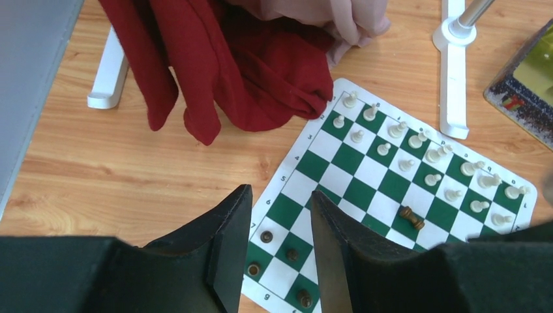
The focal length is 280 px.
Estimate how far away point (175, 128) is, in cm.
39.7
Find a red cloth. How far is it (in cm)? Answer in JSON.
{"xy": [252, 65], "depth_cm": 39.2}
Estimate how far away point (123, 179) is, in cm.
37.2
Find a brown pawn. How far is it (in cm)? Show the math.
Position in the image: (405, 212)
Endpoints: (402, 209), (422, 227)
Apparent size = sqrt((422 - 402)^2 + (227 - 209)^2) = 27 px
True size: about 3.4 cm
Distance from the camera = focal length * true size / apparent size = 280 * 3.4 / 27 = 35.3 cm
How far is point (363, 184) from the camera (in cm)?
38.8
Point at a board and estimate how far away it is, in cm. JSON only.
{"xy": [334, 165], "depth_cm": 39.3}
